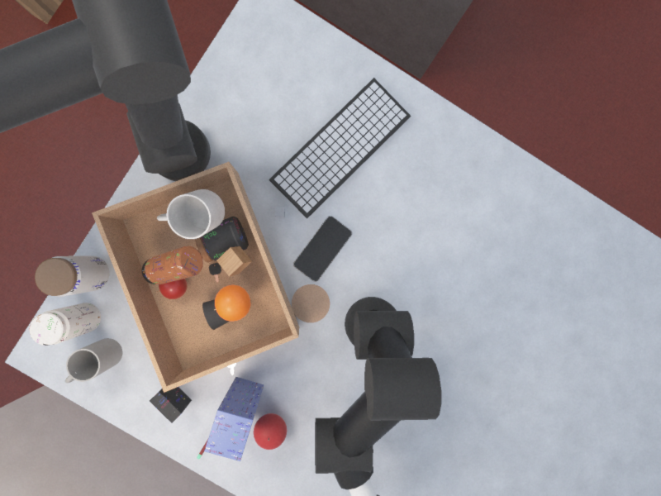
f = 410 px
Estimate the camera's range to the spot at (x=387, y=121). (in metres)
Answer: Approximately 0.992 m.
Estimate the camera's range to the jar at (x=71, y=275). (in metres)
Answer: Approximately 0.814 m.
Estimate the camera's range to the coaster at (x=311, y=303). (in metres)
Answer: Approximately 0.988 m.
